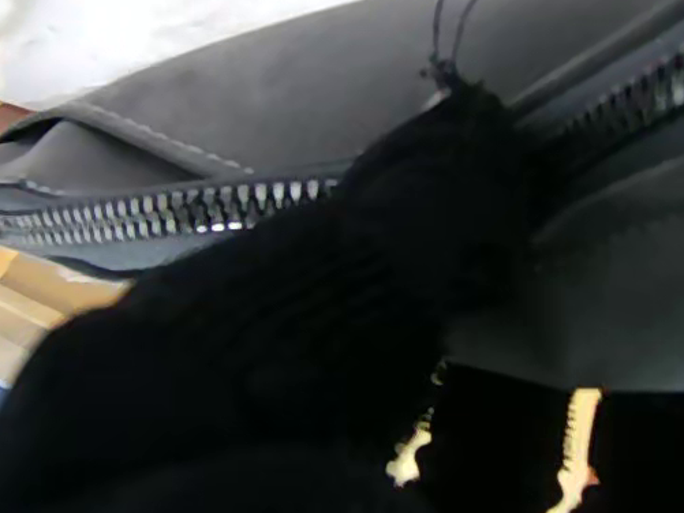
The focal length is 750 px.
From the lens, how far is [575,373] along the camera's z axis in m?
0.109

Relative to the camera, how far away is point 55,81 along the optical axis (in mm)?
678

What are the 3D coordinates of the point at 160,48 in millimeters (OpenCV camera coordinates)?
(-116, -134, 489)

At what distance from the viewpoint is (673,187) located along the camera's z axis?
0.293ft

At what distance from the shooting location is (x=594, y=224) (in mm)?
99

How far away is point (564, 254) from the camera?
0.104m

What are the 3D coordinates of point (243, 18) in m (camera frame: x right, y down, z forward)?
(-0.050, -0.123, 0.390)

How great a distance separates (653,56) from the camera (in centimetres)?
8.8

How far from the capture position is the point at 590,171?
98mm

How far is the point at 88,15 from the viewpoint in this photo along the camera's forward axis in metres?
0.488

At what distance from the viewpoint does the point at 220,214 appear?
0.135 m
